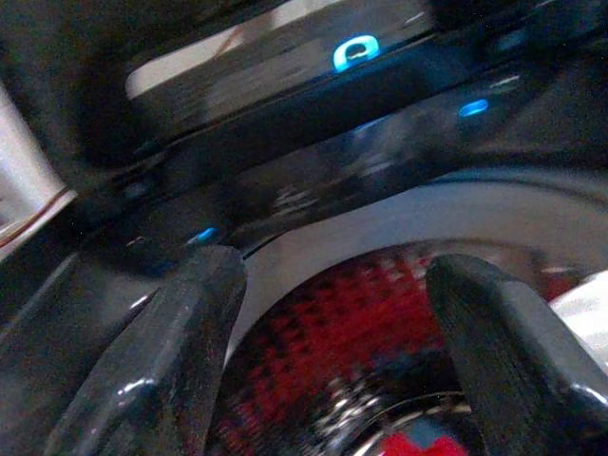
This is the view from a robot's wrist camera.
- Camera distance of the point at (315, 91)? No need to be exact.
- 35 centimeters
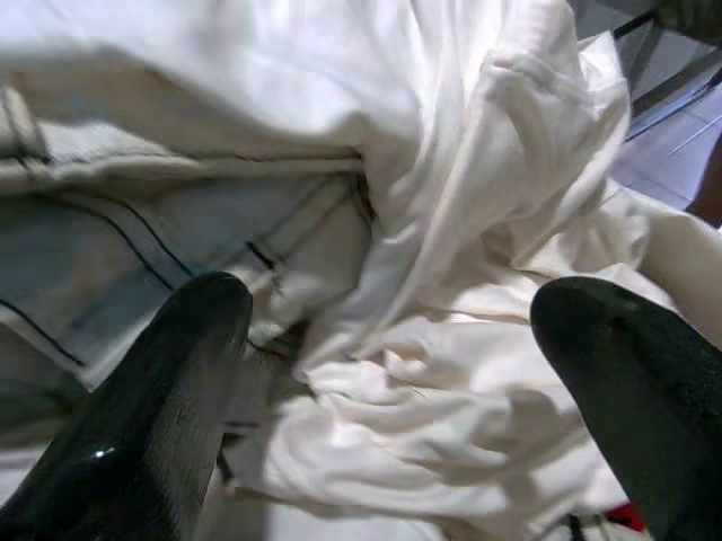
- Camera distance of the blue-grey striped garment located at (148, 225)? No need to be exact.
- 11 centimeters
